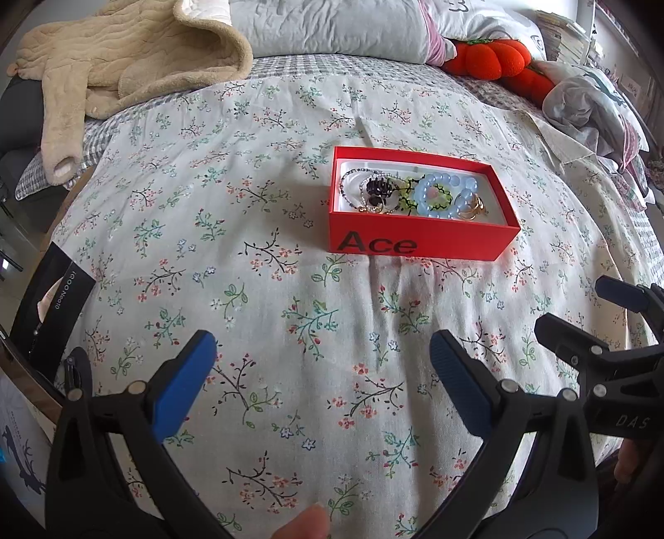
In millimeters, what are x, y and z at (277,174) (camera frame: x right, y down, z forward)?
(-53, -106, 296)

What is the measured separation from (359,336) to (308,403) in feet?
0.222

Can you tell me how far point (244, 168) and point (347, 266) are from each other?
18.8cm

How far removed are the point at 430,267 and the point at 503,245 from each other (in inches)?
3.20

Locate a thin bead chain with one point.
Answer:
[352, 183]

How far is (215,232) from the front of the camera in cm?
25.2

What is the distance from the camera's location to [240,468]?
0.440 feet

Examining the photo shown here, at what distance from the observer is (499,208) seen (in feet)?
0.683

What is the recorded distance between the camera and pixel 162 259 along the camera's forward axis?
231mm

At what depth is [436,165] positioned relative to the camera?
0.786ft

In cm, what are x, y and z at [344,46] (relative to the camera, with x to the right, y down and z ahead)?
(6.5, -59.7, 52.3)

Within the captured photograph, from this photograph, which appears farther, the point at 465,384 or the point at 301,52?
the point at 301,52

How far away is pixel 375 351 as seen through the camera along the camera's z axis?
0.194 metres

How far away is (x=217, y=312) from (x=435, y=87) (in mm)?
566

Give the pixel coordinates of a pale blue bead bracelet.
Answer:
(440, 195)

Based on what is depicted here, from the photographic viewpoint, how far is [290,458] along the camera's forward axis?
0.463ft

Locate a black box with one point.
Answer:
[50, 307]

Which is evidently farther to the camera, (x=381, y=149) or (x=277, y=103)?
(x=277, y=103)

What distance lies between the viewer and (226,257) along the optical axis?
226 millimetres

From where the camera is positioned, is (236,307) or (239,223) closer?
(236,307)
